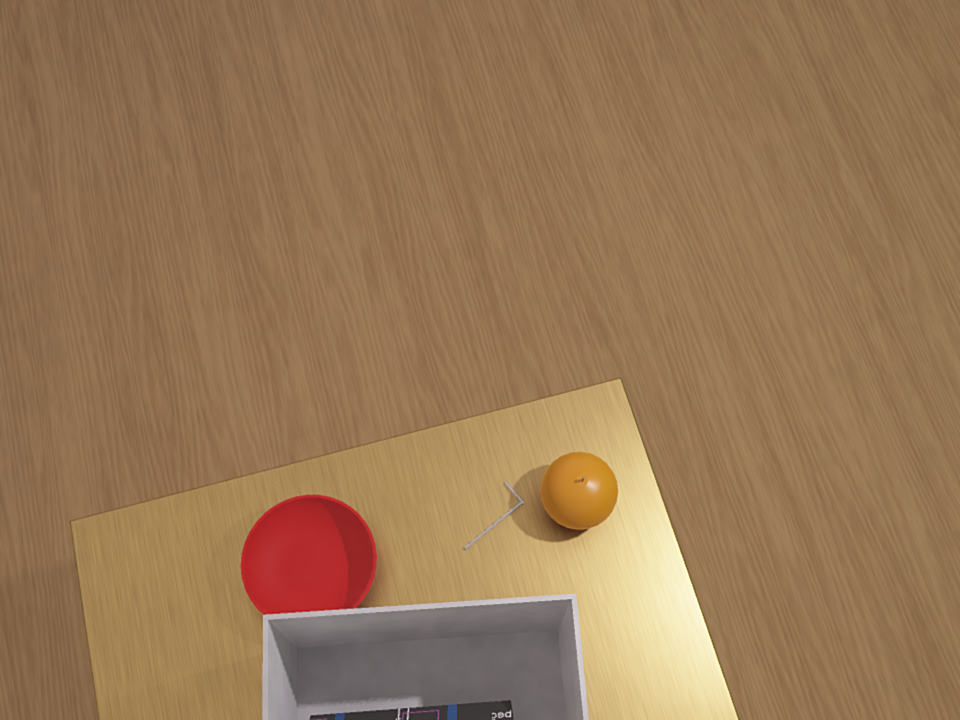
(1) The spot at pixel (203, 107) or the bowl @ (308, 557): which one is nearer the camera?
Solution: the bowl @ (308, 557)
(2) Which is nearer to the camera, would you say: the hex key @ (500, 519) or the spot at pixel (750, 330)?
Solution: the hex key @ (500, 519)
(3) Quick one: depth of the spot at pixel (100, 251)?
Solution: 2292 mm
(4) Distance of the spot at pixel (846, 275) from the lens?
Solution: 2281 mm
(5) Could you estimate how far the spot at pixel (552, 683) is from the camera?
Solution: 1086 mm
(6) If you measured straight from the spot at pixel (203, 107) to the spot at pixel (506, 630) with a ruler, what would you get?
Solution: 1670 mm
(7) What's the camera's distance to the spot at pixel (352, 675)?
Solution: 1088 mm
